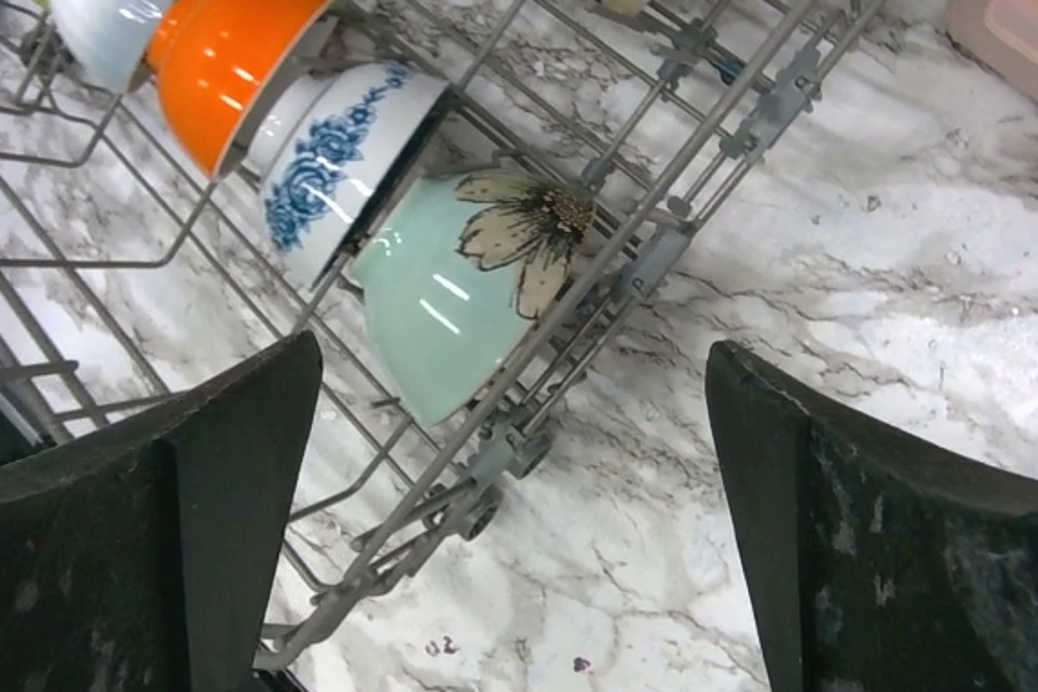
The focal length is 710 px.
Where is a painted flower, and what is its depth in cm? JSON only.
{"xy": [533, 227], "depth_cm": 26.2}
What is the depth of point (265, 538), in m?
0.120
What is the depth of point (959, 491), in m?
0.070
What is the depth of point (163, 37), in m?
0.330
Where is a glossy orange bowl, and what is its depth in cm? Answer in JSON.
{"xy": [227, 37], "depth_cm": 31.7}
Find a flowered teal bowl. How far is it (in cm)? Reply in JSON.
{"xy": [471, 254], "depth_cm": 25.6}
